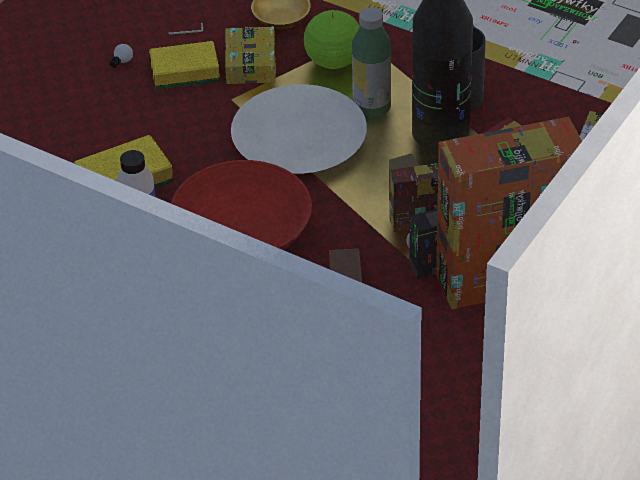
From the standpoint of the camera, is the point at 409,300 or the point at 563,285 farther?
the point at 409,300

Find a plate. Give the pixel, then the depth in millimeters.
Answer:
(299, 128), 2745 millimeters

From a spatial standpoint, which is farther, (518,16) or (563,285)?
(518,16)

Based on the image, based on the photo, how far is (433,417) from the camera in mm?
2381

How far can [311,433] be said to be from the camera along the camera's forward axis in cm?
200.1

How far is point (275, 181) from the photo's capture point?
262.8 centimetres

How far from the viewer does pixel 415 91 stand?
2.670m

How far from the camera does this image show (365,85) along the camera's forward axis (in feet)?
8.947

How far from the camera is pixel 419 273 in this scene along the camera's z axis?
253.8 centimetres

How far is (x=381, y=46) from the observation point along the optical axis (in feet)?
8.823

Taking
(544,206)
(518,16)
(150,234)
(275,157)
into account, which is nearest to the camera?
(544,206)

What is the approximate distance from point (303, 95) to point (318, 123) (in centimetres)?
5.4

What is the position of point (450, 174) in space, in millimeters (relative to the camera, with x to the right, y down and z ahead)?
(149, -75, 2372)

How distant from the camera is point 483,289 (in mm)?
2494

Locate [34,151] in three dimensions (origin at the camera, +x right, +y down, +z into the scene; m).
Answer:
(-0.273, -0.085, 1.985)

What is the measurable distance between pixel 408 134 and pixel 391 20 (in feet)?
5.488

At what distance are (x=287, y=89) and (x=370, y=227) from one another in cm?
27.8

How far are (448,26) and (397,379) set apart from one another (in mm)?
812
